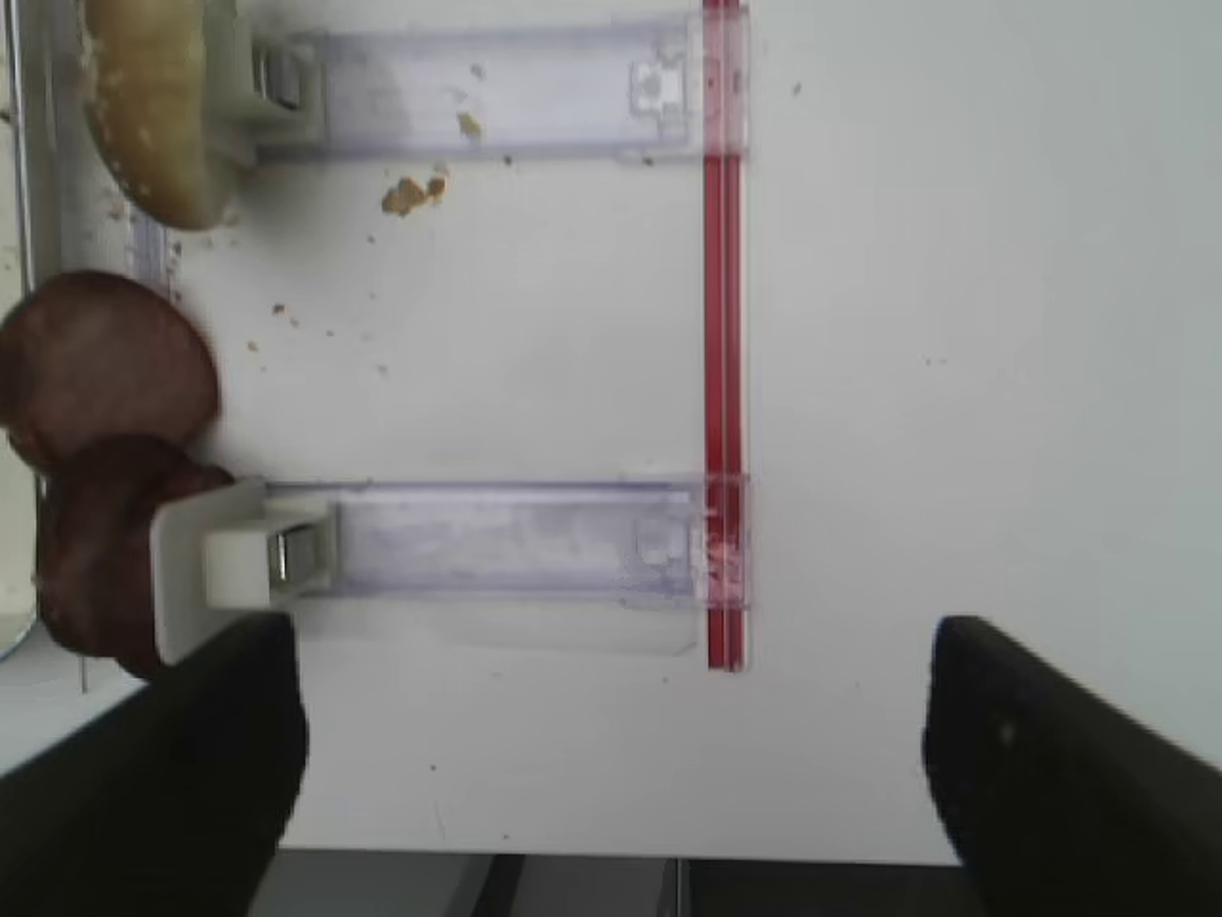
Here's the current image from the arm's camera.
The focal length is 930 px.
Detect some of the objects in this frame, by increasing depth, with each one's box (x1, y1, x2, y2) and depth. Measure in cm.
1. brown round patty: [36, 436, 233, 678]; 22.3 cm
2. white plastic bracket: [202, 0, 323, 168]; 22.6 cm
3. white plastic bracket: [151, 480, 336, 665]; 22.7 cm
4. brown round patty: [0, 271, 220, 472]; 23.6 cm
5. clear plastic strip: [260, 10, 747, 160]; 25.6 cm
6. red strip: [705, 153, 745, 671]; 25.7 cm
7. brown crumb: [382, 178, 430, 218]; 26.4 cm
8. clear plastic strip: [269, 480, 748, 609]; 26.6 cm

